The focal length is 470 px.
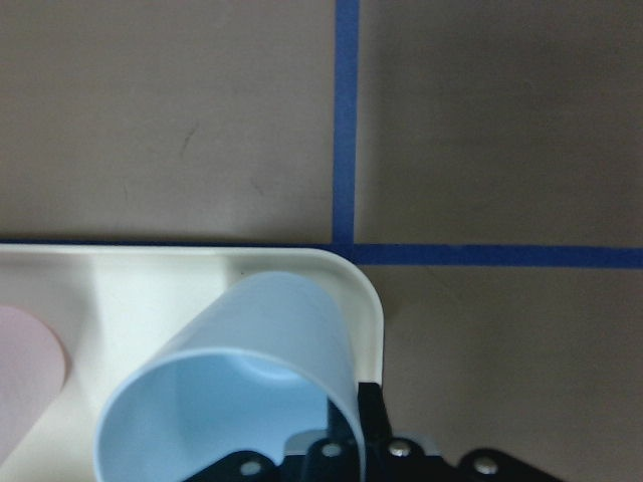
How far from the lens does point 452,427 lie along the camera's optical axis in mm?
234

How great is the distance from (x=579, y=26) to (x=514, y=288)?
116 millimetres

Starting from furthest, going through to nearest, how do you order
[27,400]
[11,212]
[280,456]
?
[11,212] → [27,400] → [280,456]

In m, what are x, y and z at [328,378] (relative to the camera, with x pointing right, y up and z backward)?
(0.001, -0.037, -0.129)

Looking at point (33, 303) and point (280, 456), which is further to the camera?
point (33, 303)

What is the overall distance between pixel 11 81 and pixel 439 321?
0.728 feet

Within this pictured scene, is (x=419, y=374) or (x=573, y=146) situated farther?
(x=419, y=374)

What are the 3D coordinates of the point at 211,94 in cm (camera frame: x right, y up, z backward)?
(-4.9, 6.5, -20.4)

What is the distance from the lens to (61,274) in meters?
0.219

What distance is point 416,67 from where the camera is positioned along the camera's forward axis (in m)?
0.199

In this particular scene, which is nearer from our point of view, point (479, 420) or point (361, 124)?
point (361, 124)

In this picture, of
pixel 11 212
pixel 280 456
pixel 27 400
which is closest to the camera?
pixel 280 456

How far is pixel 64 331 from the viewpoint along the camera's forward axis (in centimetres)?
22.5

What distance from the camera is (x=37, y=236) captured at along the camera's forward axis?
21.8 centimetres

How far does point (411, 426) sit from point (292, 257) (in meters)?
0.106

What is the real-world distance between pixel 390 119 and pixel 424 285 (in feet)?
0.255

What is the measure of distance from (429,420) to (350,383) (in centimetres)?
10.9

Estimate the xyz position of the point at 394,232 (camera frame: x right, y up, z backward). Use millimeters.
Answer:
(32, 5, -214)

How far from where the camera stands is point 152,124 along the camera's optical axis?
0.207 meters

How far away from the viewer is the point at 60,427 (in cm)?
23.6

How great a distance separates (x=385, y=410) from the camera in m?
0.135

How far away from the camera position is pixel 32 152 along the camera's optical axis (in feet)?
0.689

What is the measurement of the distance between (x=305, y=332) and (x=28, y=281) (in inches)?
6.04
